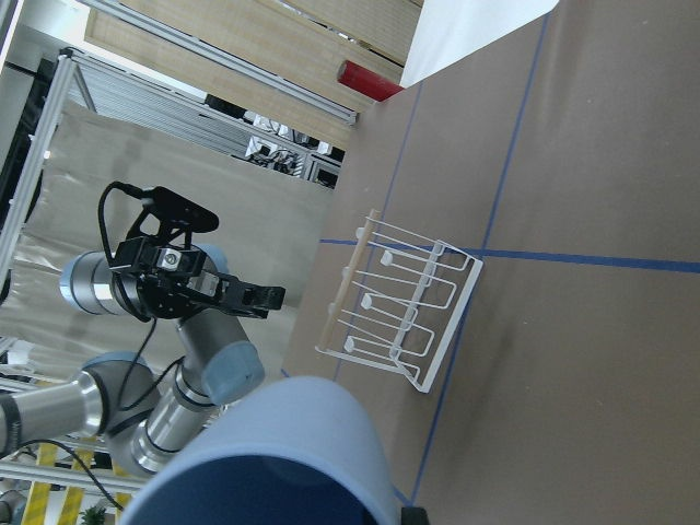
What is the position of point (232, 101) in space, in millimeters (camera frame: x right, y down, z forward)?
(-431, -597, 1877)

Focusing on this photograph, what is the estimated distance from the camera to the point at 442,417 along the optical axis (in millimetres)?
741

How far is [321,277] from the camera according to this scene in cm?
141.2

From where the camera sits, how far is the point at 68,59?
1759 millimetres

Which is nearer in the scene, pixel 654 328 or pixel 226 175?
pixel 654 328

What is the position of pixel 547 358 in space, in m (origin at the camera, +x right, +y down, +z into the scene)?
(0.234, 0.113, 0.597)

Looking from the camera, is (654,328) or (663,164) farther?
(663,164)

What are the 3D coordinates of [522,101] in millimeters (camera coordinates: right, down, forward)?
(271, -251, 790)

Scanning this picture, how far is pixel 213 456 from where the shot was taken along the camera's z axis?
0.13m

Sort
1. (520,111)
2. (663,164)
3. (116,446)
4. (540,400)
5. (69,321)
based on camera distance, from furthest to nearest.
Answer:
(69,321) > (520,111) > (116,446) > (540,400) > (663,164)

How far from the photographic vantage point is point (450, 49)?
1.28 metres

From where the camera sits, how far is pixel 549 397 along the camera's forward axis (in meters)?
0.58

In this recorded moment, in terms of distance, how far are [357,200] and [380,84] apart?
0.32 meters

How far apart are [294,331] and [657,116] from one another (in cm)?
110.9

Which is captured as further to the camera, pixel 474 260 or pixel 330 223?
pixel 330 223

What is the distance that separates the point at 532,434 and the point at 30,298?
1.75m

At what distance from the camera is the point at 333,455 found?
130 mm

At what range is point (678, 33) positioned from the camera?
0.56 metres

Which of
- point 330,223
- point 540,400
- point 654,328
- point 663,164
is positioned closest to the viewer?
point 654,328

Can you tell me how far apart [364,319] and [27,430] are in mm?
633

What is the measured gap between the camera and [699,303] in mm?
457

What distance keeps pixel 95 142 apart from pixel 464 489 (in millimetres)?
1713

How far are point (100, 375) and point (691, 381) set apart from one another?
0.71 meters
